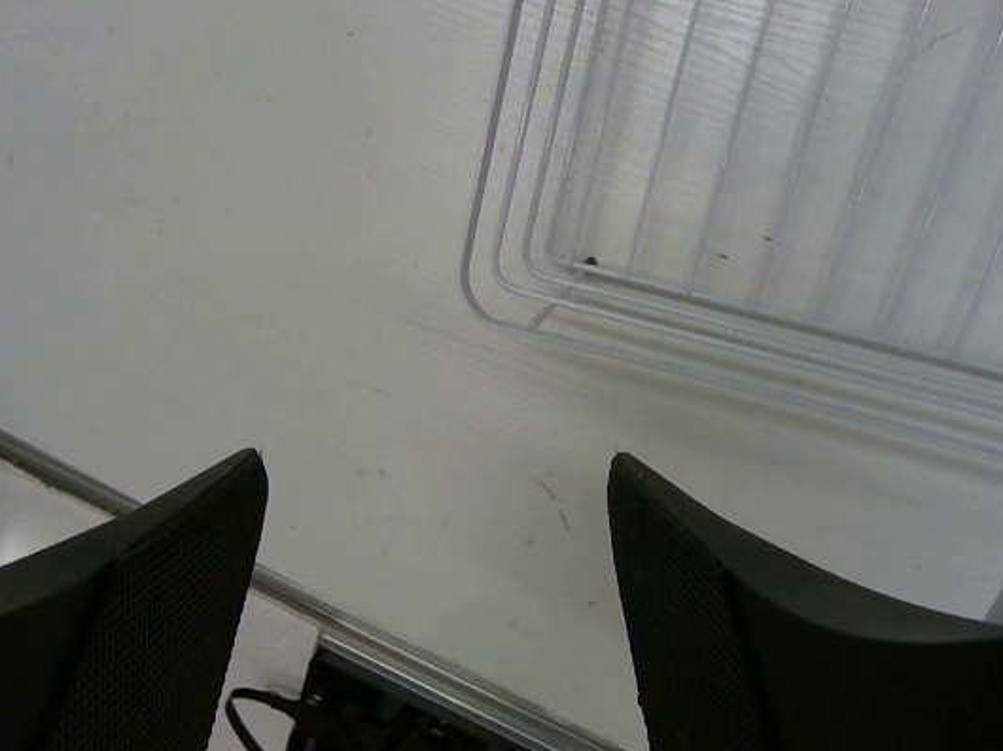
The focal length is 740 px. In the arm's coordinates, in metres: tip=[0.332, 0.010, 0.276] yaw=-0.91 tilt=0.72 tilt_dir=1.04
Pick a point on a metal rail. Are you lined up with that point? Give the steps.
Metal rail: at (443, 680)
Spot straight below the gripper: (612, 312)
Error right in the image ≈ -0.100 m
Error up in the image ≈ -0.251 m
Image right, in the arm's axes = (cos(yaw), sin(yaw)) = (cos(-0.91), sin(-0.91)) = (0.614, -0.790)
Image up, in the arm's axes = (-sin(yaw), cos(yaw)) = (0.790, 0.614)
Move = error right × image right + error up × image up = -0.100 × (0.614, -0.790) + (-0.251) × (0.790, 0.614) = (-0.260, -0.075) m
New position = tip + move = (0.332, 0.010) + (-0.260, -0.075) = (0.072, -0.065) m
Length of the move = √((-0.260)² + (-0.075)²) = 0.271 m
Lined up (within 0.02 m)? 0.271 ≥ 0.02, so no
